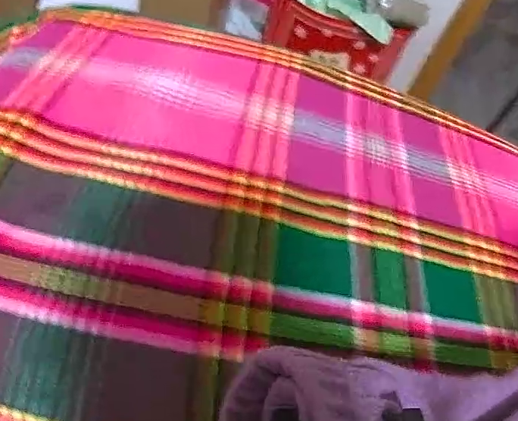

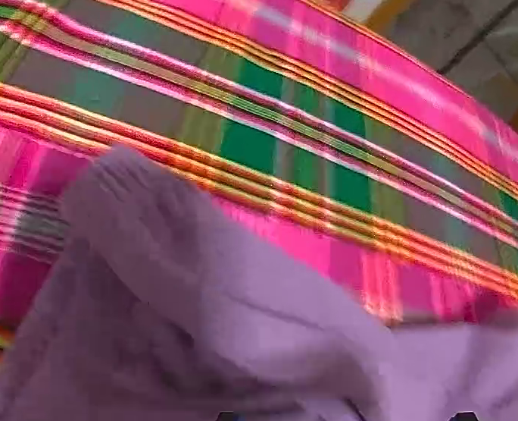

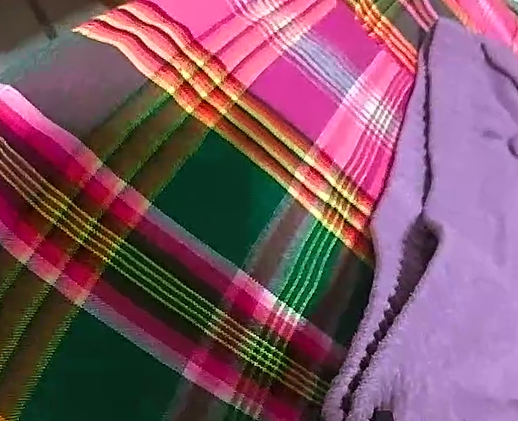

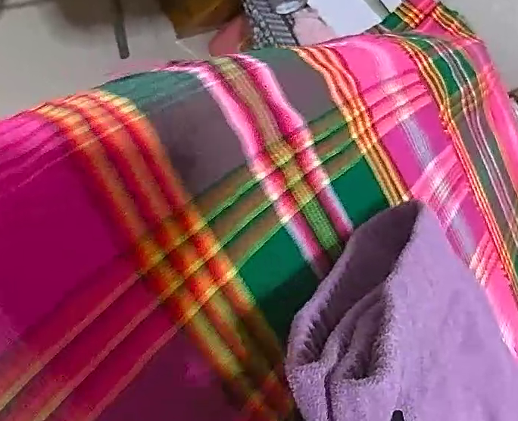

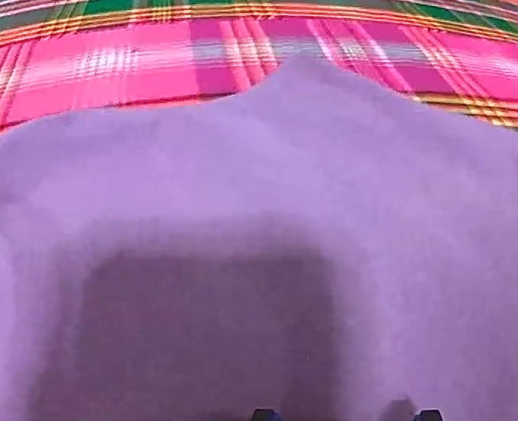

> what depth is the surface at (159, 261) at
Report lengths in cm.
15.3
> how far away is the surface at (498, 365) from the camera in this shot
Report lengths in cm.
13.3
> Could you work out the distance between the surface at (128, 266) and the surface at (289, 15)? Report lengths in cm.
24.8
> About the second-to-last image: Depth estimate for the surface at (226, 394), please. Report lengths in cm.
14.5
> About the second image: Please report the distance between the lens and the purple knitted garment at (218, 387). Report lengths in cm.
17.3
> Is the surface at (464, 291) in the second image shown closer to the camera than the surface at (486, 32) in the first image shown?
yes
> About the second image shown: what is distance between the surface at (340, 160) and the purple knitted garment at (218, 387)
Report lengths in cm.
20.2
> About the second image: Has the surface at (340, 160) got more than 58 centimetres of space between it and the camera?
no
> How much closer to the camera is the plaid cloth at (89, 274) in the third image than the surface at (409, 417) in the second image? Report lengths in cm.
6.6
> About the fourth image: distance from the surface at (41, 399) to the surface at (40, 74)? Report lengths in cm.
93.2
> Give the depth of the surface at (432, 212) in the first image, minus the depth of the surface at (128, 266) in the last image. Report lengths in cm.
11.6
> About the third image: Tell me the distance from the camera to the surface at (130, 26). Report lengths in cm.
16.5
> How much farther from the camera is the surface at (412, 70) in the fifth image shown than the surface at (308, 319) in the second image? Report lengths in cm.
10.4
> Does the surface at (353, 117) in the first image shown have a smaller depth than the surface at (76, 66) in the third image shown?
no
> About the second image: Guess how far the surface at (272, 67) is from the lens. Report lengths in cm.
35.8
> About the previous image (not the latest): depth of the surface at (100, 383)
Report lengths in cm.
11.9
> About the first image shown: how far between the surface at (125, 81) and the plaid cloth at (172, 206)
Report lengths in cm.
10.2
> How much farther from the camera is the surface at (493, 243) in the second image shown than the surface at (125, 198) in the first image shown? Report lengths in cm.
15.5
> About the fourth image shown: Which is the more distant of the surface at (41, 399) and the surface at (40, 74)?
surface at (40, 74)
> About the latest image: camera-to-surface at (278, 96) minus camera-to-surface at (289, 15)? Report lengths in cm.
-10.8
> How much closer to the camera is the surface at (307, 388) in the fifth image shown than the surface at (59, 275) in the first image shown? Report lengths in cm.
5.4
